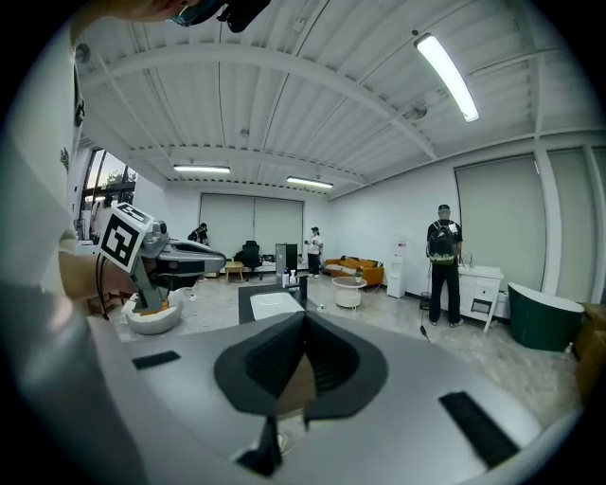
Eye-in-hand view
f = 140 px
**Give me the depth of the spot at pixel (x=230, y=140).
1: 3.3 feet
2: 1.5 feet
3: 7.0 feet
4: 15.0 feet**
3: 7.0 feet

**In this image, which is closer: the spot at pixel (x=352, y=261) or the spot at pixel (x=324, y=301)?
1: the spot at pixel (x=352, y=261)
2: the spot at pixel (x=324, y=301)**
2: the spot at pixel (x=324, y=301)

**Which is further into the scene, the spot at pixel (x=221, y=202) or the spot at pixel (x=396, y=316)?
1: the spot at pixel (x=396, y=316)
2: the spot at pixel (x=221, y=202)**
2: the spot at pixel (x=221, y=202)

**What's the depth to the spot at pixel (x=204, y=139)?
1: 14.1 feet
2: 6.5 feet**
2: 6.5 feet

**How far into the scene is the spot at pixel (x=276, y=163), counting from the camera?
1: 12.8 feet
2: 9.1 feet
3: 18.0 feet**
2: 9.1 feet

